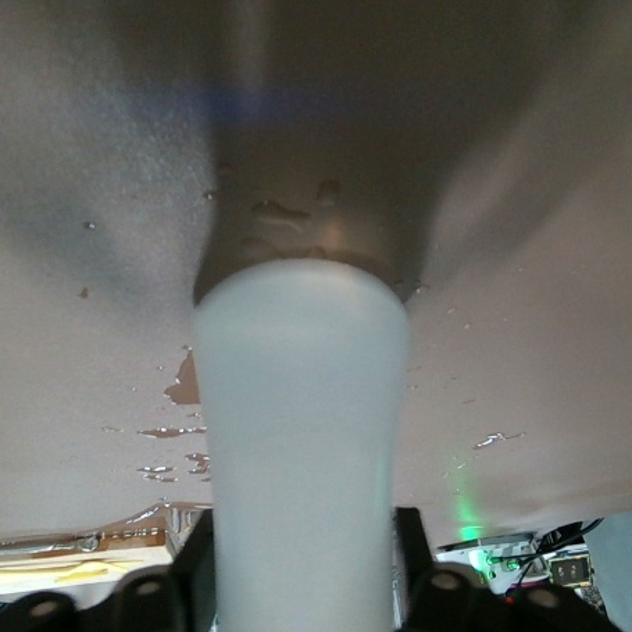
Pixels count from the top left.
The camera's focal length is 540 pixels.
What's the left-right, up-down, front-back correction to get the jaws on the bottle seen at (300, 445)?
Answer:
Left 2 millimeters, up 34 millimeters, back 21 millimeters
